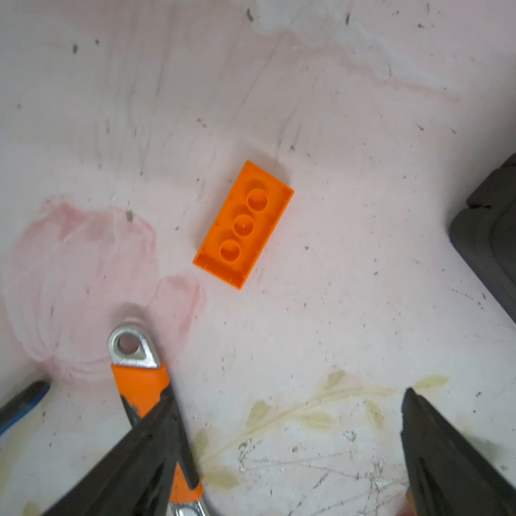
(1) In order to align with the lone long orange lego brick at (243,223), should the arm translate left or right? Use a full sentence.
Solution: Horizontally, the lone long orange lego brick at (243,223) is offset from the gripper to the left.
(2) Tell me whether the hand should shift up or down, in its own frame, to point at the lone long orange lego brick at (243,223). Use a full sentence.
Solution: In the gripper's own frame, the vertical direction toward the lone long orange lego brick at (243,223) is up.
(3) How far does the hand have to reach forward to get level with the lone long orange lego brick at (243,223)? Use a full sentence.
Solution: The axial distance from the jaws to the lone long orange lego brick at (243,223) is 0.092 m.
